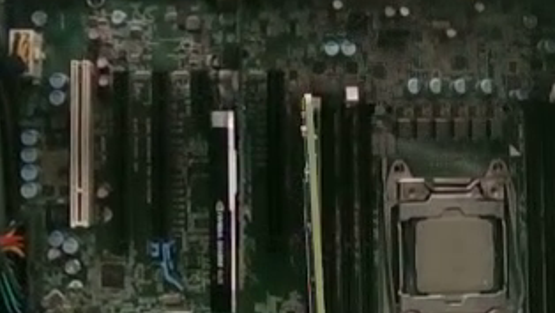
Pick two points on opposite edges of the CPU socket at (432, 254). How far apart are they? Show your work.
True span ~ 6.6 cm
Edge pixels: (389, 257), (509, 249)
Span in the image = sqrt((509 - 389)**2 + (257 - 249)**2) = 120 px
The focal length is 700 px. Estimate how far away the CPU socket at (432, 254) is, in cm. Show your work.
Distance from the camera = focal length * true span / span in the image = 700 * 6.6 / 120 = 38.5 cm
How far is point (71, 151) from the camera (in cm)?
35.6
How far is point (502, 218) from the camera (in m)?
0.382
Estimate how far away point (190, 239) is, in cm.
37.2
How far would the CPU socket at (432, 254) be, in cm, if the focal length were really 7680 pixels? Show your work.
Distance from the camera = focal length * true span / span in the image = 7680 * 6.6 / 120 = 422.4 cm
